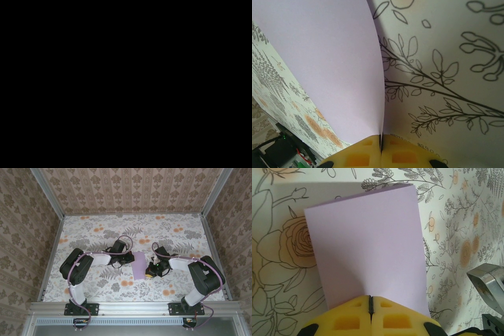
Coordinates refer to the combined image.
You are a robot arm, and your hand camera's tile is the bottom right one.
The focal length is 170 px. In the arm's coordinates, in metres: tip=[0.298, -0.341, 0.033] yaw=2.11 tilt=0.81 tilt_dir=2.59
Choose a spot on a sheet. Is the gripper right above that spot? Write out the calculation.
Sheet: at (366, 256)
Where the gripper would land: (353, 295)
Gap right in the picture ≈ 0.002 m
Gap up in the picture ≈ 0.027 m
Picture right, in the arm's axes = (cos(yaw), sin(yaw)) = (cos(2.11), sin(2.11)) = (-0.513, 0.858)
Picture up, in the arm's axes = (-sin(yaw), cos(yaw)) = (-0.858, -0.513)
Move = gap right × picture right + gap up × picture up = 0.002 × (-0.513, 0.858) + 0.027 × (-0.858, -0.513) = (-0.024, -0.012) m
New position = tip + move = (0.298, -0.341) + (-0.024, -0.012) = (0.274, -0.353) m
Length of the move = √((-0.024)² + (-0.012)²) = 0.027 m
Lined up (within 0.02 m)? 0.027 ≥ 0.02, so no
